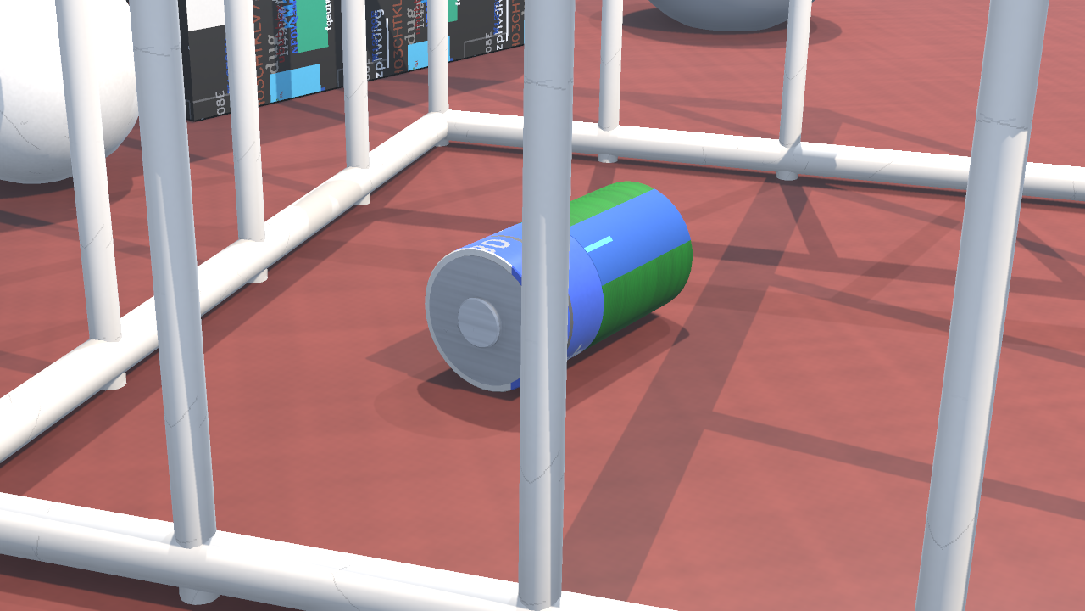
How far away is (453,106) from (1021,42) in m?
0.316

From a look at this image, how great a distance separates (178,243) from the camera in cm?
18.2

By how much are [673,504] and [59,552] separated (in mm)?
88

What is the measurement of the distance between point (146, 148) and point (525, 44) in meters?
0.049

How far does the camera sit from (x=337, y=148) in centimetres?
40.7

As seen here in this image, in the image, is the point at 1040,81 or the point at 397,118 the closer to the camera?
the point at 397,118

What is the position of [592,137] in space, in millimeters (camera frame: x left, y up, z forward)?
(-13, 44, 396)

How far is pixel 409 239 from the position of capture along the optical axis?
0.339 metres

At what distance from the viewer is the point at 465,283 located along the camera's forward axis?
0.851ft

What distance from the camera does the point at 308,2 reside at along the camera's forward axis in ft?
1.479

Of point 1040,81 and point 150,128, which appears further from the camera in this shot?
point 1040,81

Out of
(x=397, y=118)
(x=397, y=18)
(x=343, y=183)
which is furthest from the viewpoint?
(x=397, y=18)

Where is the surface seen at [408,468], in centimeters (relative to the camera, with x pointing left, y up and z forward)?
(2.1, -2.6, 23.7)

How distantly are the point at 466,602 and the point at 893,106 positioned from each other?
31.1 cm

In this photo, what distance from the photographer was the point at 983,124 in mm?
150

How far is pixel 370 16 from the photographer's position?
47.2 centimetres

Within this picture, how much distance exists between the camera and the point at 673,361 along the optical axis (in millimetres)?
278

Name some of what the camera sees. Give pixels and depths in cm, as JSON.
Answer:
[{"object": "battery", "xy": [606, 282], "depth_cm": 26.7}]
